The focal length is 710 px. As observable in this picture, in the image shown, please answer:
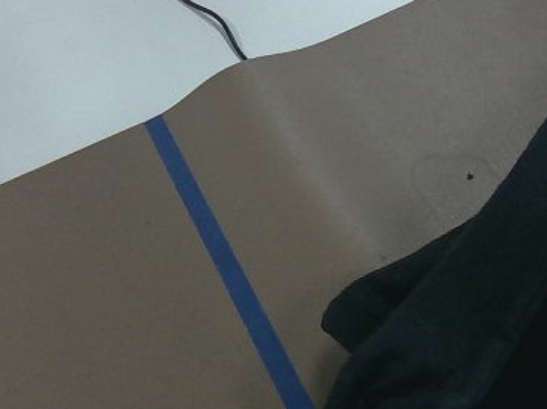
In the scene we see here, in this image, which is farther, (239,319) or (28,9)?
(28,9)

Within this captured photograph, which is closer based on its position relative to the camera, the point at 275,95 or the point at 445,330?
the point at 445,330

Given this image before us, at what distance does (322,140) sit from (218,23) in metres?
0.242

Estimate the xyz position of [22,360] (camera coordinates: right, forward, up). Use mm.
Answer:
(-107, 321, -67)

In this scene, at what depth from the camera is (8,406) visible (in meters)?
0.311

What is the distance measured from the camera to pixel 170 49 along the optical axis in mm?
554

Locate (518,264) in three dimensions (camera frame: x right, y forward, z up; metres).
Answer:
(0.095, 0.271, -0.023)

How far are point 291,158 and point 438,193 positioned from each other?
0.075 meters

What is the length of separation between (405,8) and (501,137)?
10.2 centimetres

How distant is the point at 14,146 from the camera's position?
52.3cm

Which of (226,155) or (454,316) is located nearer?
(454,316)

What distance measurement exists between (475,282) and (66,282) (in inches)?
7.26

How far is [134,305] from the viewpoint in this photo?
0.326 meters

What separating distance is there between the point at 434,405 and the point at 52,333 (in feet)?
0.561

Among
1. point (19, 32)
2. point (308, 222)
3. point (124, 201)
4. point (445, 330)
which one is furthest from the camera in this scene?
point (19, 32)

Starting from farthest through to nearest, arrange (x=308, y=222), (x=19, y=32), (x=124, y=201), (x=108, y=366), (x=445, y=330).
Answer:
(x=19, y=32) > (x=124, y=201) > (x=308, y=222) > (x=108, y=366) > (x=445, y=330)

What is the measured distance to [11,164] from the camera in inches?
20.24

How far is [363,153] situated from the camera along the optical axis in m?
0.350

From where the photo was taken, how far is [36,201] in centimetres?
36.4

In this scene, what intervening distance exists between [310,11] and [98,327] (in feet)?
1.074

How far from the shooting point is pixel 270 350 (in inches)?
12.03

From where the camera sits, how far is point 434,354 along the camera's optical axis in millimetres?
258

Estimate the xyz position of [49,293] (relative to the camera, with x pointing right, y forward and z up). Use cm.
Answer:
(-10.1, 33.6, -4.0)
